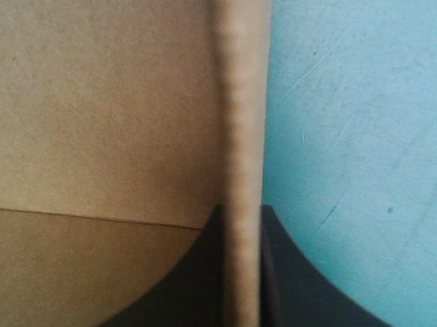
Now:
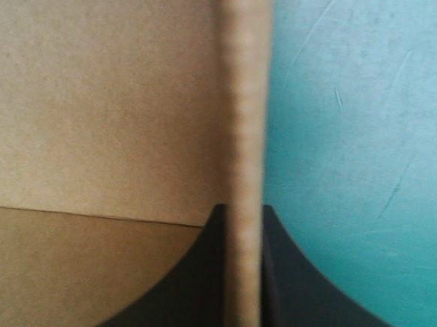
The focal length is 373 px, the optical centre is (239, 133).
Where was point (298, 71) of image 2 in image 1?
[279, 111]
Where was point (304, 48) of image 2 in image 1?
[285, 97]
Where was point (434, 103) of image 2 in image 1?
[367, 152]
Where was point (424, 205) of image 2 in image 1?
[351, 226]
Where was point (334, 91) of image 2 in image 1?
[300, 130]
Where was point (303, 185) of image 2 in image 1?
[267, 194]
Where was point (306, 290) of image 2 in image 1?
on the gripper
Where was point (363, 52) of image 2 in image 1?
[323, 108]
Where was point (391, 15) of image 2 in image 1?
[346, 88]
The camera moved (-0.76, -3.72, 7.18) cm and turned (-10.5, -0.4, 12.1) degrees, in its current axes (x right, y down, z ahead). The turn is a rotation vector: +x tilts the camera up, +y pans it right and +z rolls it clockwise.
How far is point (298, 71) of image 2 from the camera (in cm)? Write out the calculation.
In image 1: (279, 111)
Lens distortion: small
Corrected for the turn = (279, 111) rotated by (10.5, 0.4, -12.1) degrees = (270, 33)
Disparity in y = 33 − 71 = -38 px
Pixels from centre = 33 − 133 = -100 px
Depth = (focal length × move down − pixels from centre × move ahead) ÷ disparity = (373 × (-3.72) − (-100) × 7.18) ÷ (-38) = (-1387.56 − (-718)) ÷ (-38) = -669.56 ÷ (-38) = 17.6 cm
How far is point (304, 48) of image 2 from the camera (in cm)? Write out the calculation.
In image 1: (285, 97)
Lens distortion: small
Corrected for the turn = (285, 97) rotated by (10.5, 0.4, -12.1) degrees = (273, 17)
Disparity in x = 273 − 304 = -31 px
Pixels from centre = 273 − 239 = 34 px
Depth = (focal length × move right − pixels from centre × move ahead) ÷ disparity = (373 × (-0.76) − 34 × 7.18) ÷ (-31) = (-283.48 − 244.12) ÷ (-31) = -527.6 ÷ (-31) = 17.0 cm
